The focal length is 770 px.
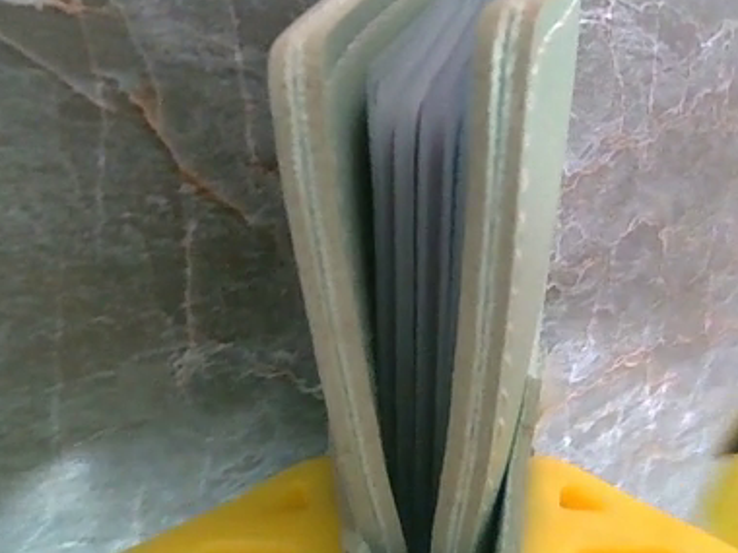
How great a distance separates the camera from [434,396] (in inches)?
2.93

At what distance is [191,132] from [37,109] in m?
0.017

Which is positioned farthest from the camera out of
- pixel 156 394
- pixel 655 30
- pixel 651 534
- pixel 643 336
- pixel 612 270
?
pixel 643 336

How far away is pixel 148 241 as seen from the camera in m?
0.093

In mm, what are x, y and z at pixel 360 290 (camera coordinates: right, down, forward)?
(-1, 1, 69)

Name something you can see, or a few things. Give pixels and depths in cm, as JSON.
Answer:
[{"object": "card holder", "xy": [432, 243], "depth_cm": 6.9}]

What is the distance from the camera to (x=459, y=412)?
0.219 ft

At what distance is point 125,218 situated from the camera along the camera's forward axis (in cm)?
9.1

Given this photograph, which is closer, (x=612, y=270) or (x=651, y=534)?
(x=651, y=534)

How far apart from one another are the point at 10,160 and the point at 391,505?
2.04 inches

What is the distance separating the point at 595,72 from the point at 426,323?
86mm

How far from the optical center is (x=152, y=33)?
3.32 inches

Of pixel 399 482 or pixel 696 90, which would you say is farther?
pixel 696 90

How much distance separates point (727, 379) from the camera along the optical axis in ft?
0.770

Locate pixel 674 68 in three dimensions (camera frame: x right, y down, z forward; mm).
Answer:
(64, -44, 153)

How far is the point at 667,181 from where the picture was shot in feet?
0.550

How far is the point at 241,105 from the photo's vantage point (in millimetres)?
94
